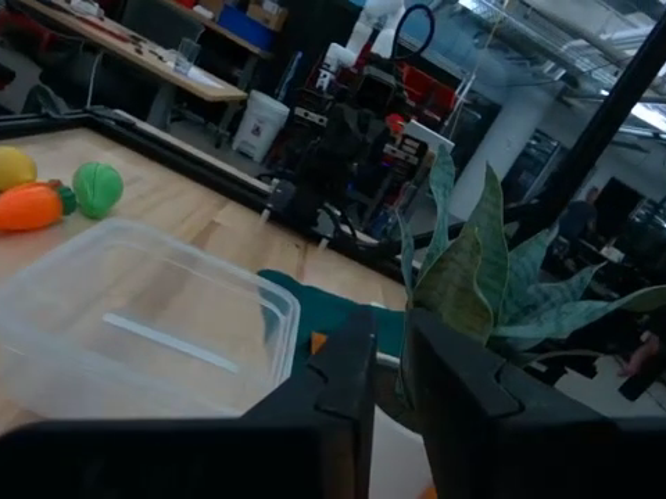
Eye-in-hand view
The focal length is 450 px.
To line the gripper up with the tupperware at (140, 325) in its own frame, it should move 18.4cm to the left and 12.5cm down.
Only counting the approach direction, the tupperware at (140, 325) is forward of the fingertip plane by 22.8cm.
